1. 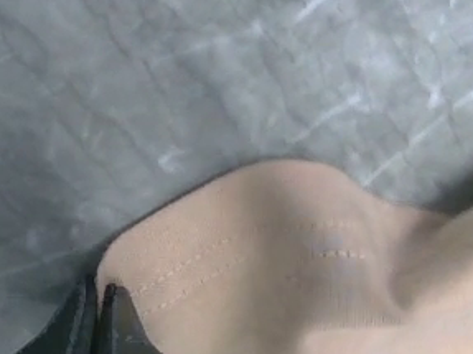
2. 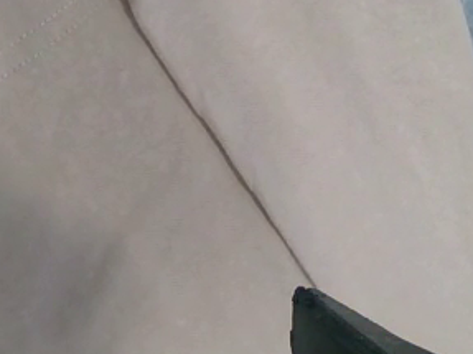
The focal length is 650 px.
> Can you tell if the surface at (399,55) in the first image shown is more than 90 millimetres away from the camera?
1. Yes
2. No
1
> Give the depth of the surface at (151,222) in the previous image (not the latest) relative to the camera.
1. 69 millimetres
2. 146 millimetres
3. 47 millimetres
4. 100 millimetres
2
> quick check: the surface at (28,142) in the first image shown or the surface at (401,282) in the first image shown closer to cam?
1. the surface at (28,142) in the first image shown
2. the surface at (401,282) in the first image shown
1
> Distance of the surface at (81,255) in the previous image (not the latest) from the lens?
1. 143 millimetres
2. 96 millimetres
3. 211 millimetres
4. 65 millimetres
1
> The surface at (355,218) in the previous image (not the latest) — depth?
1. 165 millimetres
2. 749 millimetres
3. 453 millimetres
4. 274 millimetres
1
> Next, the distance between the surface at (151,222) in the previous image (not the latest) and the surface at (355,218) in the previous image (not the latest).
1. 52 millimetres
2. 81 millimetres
1
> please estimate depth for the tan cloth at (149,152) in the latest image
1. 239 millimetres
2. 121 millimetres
1
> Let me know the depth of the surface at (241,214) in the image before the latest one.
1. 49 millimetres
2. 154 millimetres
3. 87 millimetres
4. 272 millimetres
2
